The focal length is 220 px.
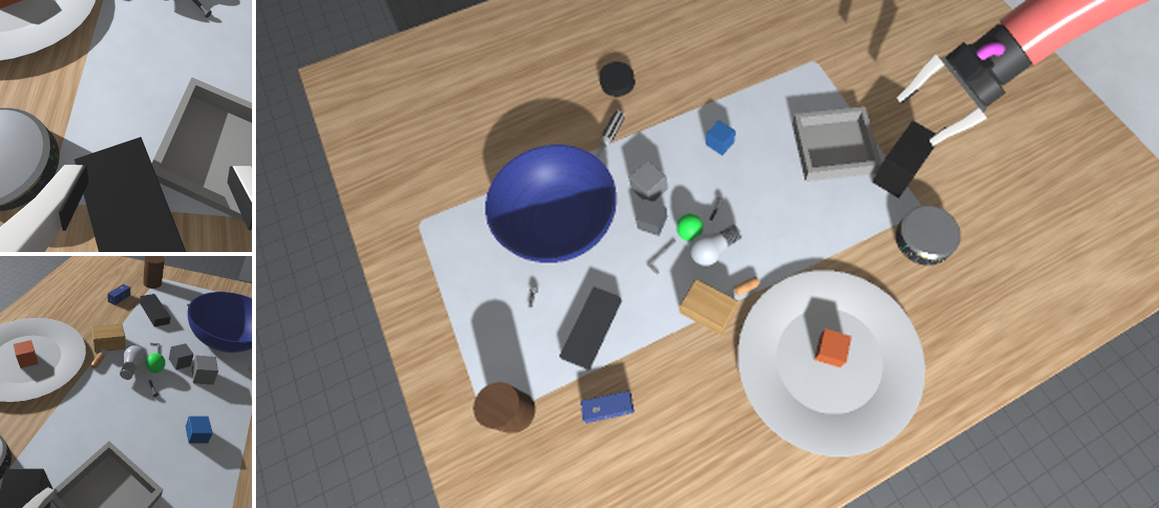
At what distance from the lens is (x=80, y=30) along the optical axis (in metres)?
0.298

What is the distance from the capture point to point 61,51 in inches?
11.20

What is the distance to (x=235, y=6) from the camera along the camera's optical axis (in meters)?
0.316

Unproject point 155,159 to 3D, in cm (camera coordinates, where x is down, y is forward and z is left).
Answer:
(3.1, 19.7, -2.8)

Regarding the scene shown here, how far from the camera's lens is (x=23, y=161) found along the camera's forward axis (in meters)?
0.194

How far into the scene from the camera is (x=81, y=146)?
0.234m

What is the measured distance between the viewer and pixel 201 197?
0.189 m

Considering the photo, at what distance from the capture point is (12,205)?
0.647 ft

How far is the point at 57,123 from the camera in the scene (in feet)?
0.805

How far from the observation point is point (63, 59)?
279mm
